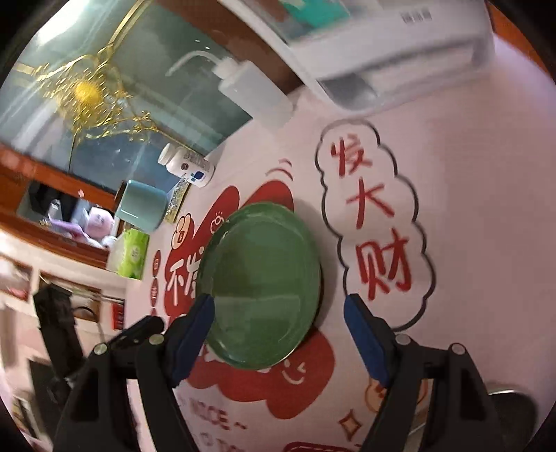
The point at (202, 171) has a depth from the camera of 13.6 inches.
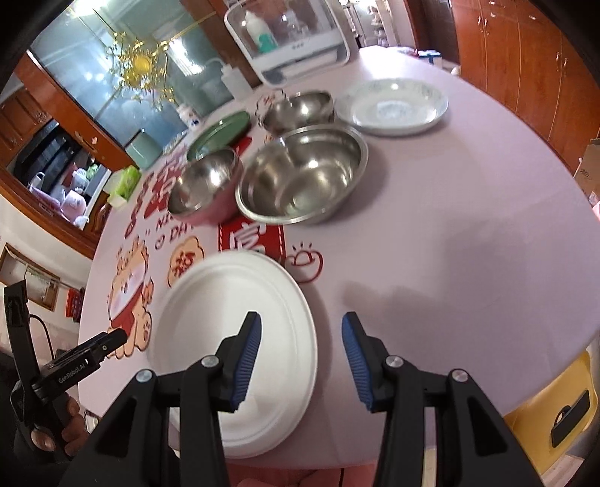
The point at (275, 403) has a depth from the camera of 6.4 inches.
